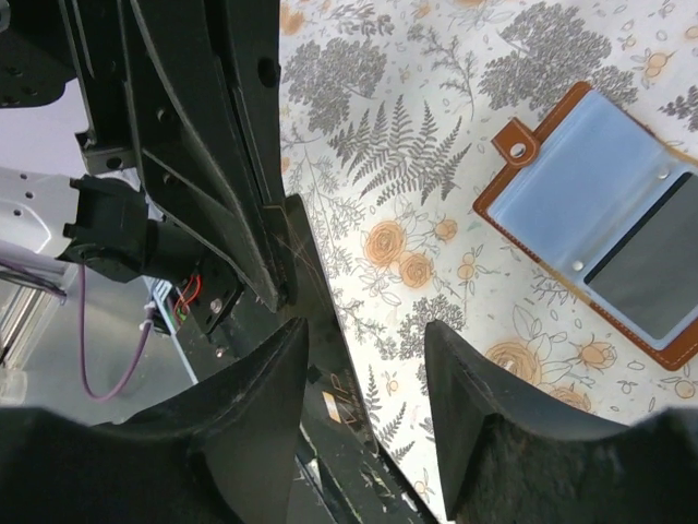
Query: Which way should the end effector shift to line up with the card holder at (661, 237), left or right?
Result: right
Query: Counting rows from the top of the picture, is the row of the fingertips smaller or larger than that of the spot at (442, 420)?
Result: smaller
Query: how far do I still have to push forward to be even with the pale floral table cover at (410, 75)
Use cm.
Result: 32.5 centimeters
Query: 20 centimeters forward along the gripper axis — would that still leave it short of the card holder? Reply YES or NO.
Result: NO
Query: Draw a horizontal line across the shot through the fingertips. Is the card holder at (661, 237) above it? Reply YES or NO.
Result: YES
